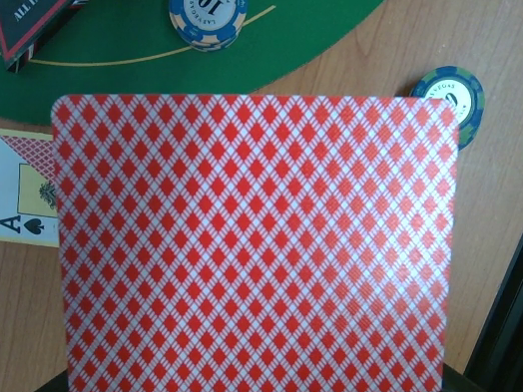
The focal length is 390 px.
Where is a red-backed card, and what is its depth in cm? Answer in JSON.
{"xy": [256, 240], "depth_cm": 6.1}
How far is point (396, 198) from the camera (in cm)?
6.2
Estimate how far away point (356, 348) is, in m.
0.063
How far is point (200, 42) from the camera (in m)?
0.209
